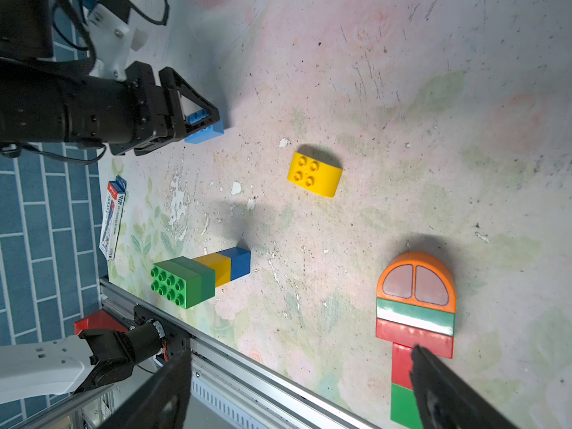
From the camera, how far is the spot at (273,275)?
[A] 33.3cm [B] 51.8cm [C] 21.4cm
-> A
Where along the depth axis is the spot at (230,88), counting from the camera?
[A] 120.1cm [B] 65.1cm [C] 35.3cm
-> C
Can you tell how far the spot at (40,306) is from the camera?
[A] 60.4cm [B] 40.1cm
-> A
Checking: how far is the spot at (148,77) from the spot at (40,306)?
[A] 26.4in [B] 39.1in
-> A
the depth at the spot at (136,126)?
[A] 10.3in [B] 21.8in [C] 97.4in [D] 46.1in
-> A
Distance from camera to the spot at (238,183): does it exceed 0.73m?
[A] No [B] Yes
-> A
